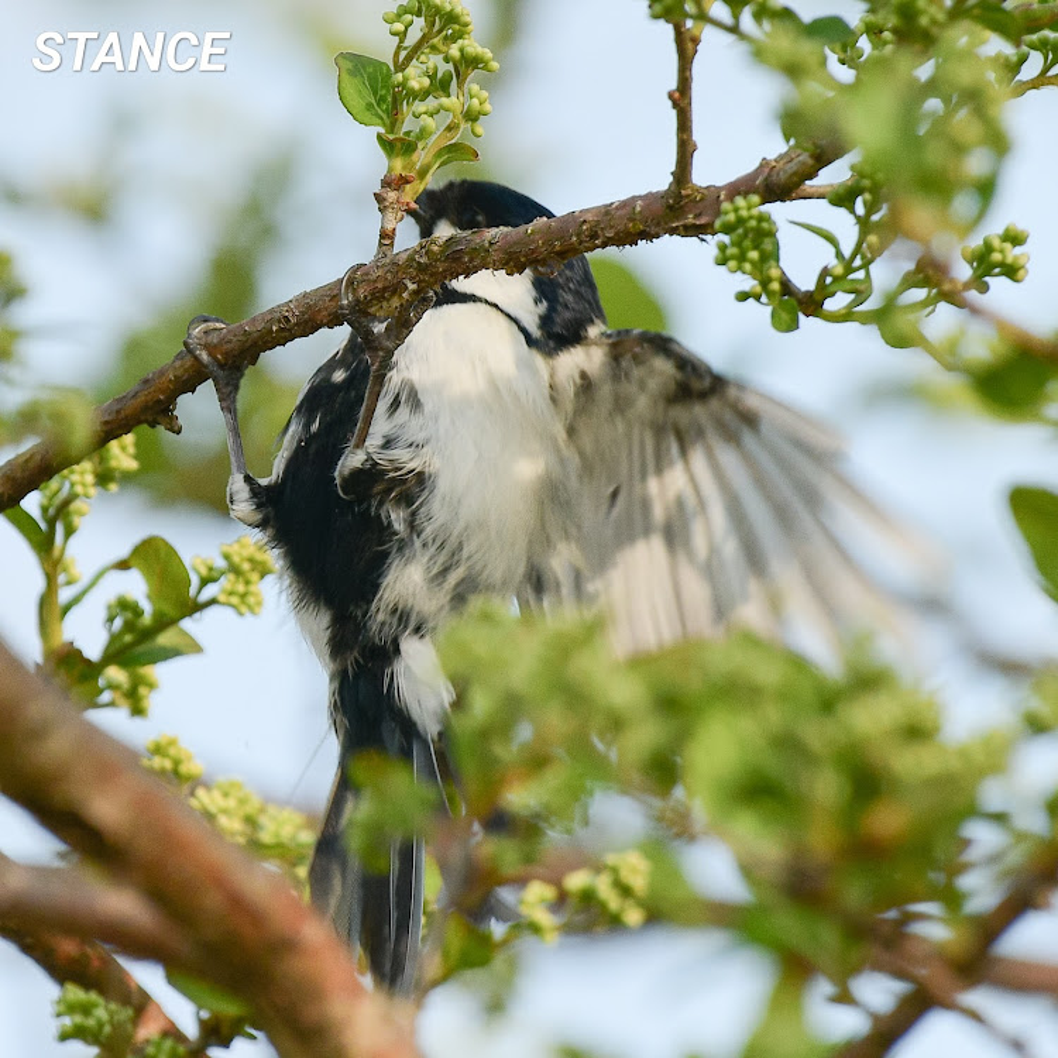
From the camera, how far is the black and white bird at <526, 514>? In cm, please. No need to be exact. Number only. 38
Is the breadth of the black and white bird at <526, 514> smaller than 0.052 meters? no
